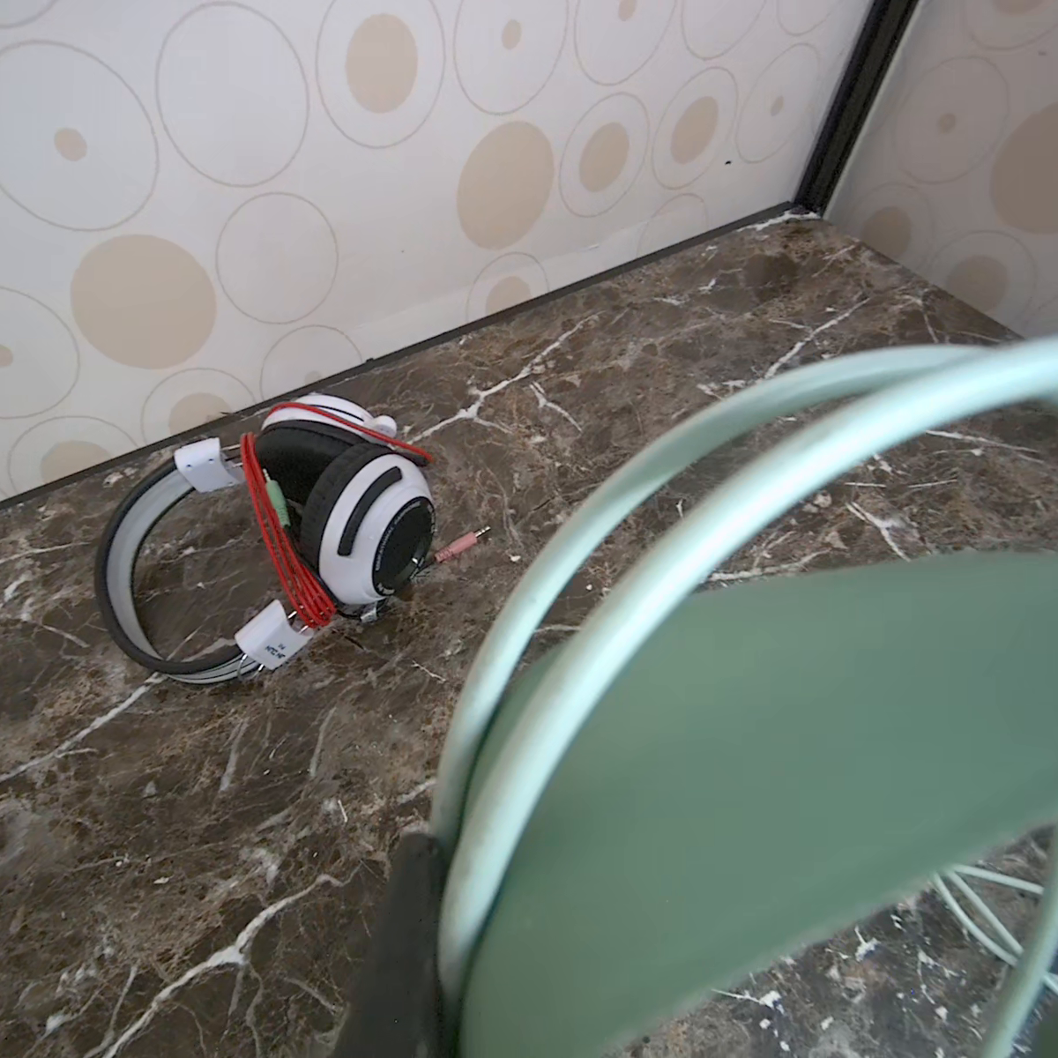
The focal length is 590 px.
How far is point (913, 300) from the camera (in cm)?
58.9
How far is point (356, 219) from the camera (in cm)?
50.9
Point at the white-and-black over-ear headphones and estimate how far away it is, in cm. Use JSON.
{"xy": [351, 526], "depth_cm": 35.4}
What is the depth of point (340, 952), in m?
0.308
